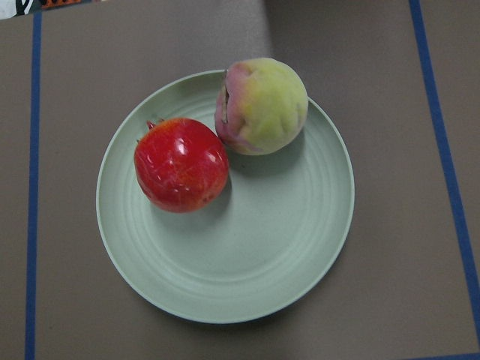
Question: Determine the physical width of the pomegranate. Measure in millimetres. Say it as you would aloud.
Answer: seventy-five millimetres

Question: Judging by the image, how wide do you think the peach is (millimetres)? Say it as you would aloud.
Answer: seventy-five millimetres

Question: Which one is more in the foreground, the pomegranate or the pale green plate?
Answer: the pomegranate

Question: At what distance from the camera does the peach appear (millimetres)? Say it as you would aloud.
Answer: two hundred sixty-five millimetres

